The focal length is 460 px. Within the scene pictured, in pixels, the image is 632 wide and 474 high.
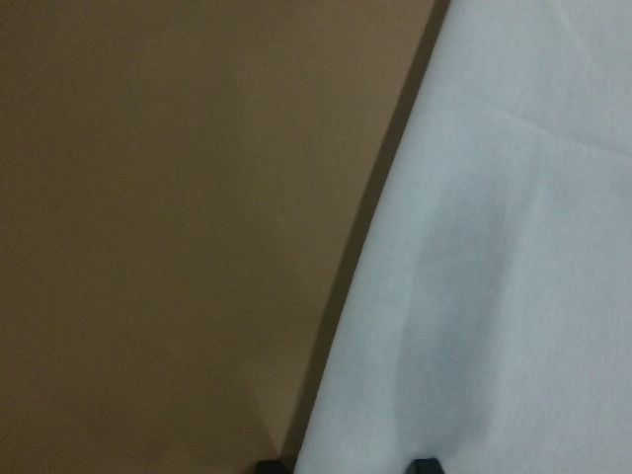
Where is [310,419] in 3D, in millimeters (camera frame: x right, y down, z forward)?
(-2, 58, 149)

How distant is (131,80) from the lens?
0.15m

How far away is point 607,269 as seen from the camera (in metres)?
0.16

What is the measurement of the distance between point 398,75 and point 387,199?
42mm

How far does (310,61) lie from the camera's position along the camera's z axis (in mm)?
152

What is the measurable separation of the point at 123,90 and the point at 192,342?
8.4cm

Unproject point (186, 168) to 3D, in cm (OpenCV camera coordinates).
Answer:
(-4.2, -2.3, 14.8)

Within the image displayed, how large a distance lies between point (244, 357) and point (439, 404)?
2.57 inches

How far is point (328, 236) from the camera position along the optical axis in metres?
0.15

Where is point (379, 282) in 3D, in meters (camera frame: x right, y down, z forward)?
(0.021, 0.014, 0.151)

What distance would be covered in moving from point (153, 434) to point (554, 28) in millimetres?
191

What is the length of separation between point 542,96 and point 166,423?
16.6 cm

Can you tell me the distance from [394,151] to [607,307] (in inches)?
3.60

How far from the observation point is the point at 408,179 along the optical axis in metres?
0.15

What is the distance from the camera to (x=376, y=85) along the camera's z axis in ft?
0.51

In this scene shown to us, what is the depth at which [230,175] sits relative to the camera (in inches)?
5.88

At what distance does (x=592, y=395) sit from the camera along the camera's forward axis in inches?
6.18

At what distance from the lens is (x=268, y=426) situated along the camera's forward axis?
0.15 m
